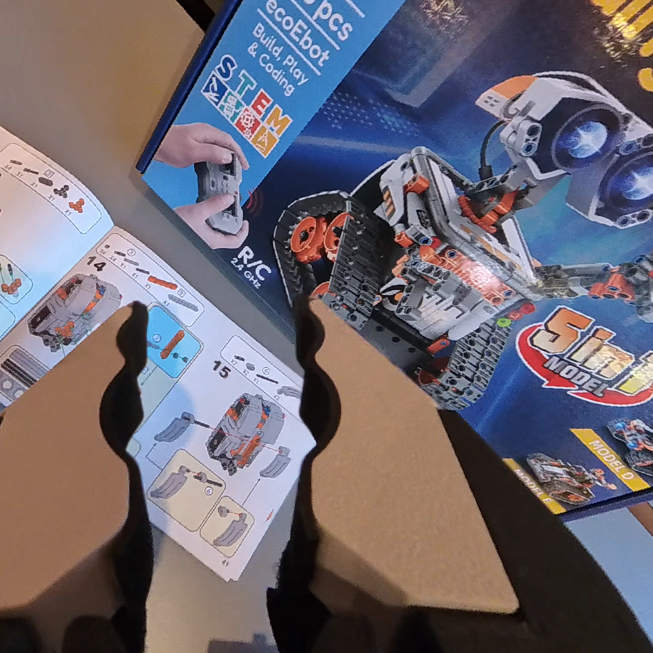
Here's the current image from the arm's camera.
(1) Tell me if the point at (x=378, y=169) is beyond 480 millimetres from the camera.
(A) Yes
(B) No
Solution: (B)
(2) the point at (x=220, y=311) or the point at (x=611, y=296) nearer to camera
(A) the point at (x=611, y=296)
(B) the point at (x=220, y=311)
Solution: (A)
(3) Find the depth of the point at (x=545, y=169).
(A) 123 millimetres
(B) 234 millimetres
(C) 443 millimetres
(D) 65 millimetres
Solution: (B)
(4) What distance separates the point at (x=306, y=59) from the camera?
(A) 239 millimetres
(B) 111 millimetres
(C) 1106 millimetres
(D) 514 millimetres
Solution: (A)
(5) Camera distance of the point at (x=4, y=446)?
(A) 41 millimetres
(B) 12 millimetres
(C) 76 millimetres
(D) 23 millimetres
Solution: (C)
(6) How far off is the point at (x=135, y=115) from whoever took this picture?
(A) 79 millimetres
(B) 330 millimetres
(C) 162 millimetres
(D) 39 millimetres
Solution: (B)
(7) For the log: distance between the point at (x=611, y=296) and the point at (x=306, y=59)?
(A) 120 millimetres
(B) 170 millimetres
(C) 85 millimetres
Solution: (B)
